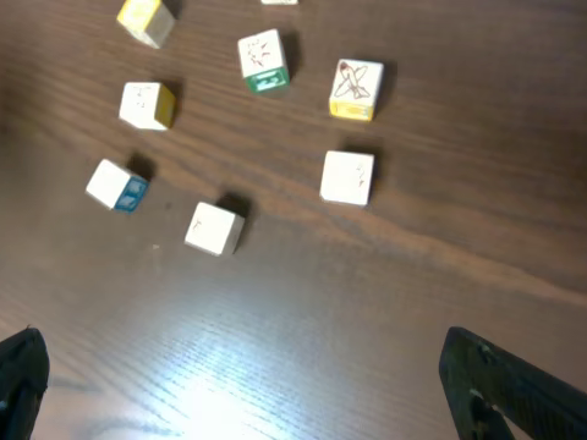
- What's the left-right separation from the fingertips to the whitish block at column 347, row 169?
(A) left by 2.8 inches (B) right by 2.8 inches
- B
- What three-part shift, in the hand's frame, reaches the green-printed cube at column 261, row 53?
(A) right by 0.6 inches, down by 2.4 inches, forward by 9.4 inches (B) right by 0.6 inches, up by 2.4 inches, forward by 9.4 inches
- B
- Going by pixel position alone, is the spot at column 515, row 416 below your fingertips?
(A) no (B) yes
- B
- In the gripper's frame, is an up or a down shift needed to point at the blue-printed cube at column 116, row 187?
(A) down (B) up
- A
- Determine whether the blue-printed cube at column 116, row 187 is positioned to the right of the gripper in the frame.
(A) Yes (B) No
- B
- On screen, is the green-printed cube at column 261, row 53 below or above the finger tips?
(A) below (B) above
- B
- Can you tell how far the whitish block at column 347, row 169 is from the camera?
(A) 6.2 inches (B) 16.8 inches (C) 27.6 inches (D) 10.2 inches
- D
